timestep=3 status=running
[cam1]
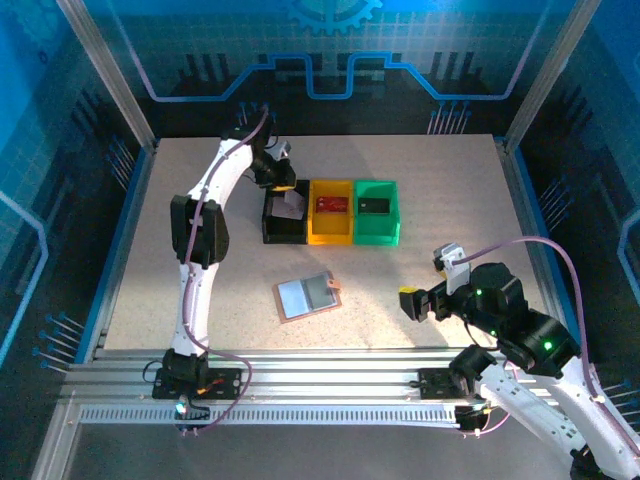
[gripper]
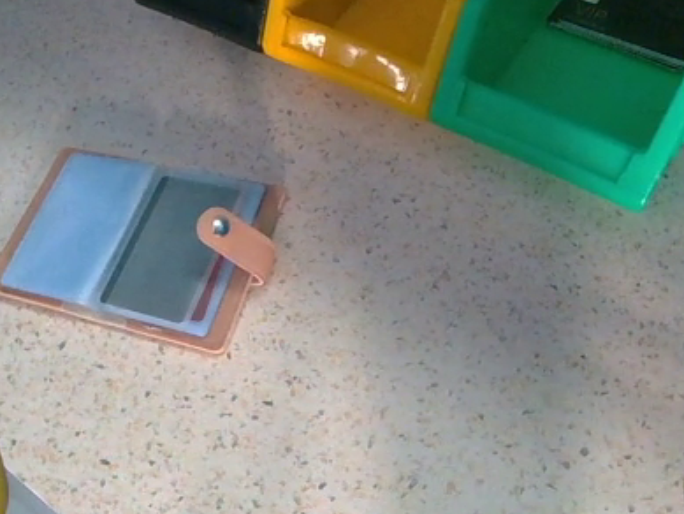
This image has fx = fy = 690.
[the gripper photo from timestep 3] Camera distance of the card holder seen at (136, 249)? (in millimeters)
391
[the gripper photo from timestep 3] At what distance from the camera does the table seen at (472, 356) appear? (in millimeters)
341
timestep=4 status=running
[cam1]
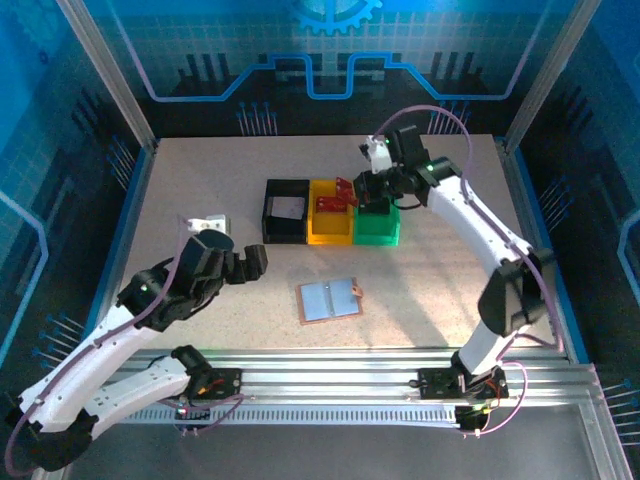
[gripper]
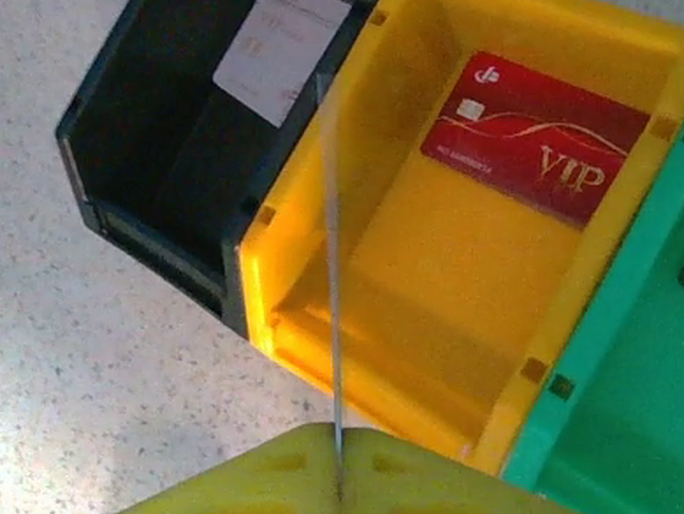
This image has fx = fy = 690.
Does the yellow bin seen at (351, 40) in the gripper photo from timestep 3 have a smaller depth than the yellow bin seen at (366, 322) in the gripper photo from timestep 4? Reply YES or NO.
NO
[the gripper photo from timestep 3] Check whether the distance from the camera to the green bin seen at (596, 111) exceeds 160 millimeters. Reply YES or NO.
YES
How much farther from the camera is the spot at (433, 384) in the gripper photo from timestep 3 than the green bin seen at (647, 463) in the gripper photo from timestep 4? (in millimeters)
65
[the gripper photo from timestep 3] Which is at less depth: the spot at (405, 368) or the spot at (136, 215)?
spot at (405, 368)
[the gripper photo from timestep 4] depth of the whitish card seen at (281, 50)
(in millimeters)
358
